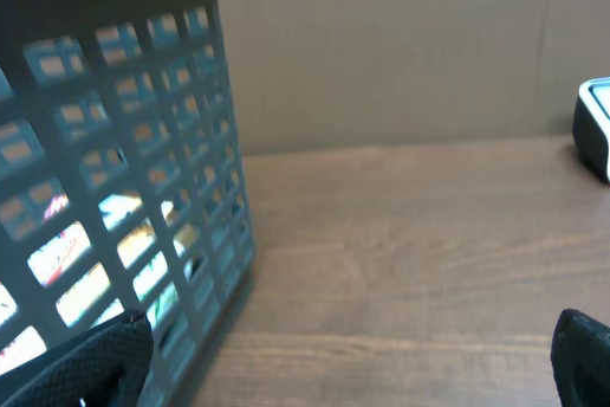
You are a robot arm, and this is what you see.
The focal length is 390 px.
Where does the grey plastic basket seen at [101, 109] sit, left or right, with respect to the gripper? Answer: left
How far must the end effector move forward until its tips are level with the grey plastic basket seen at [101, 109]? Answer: 0.104 metres
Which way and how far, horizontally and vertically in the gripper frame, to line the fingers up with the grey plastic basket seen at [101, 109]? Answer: 0.112 metres left; 0.030 metres up
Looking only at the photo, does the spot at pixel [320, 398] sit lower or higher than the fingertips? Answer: lower
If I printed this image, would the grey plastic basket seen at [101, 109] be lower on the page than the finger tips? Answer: no
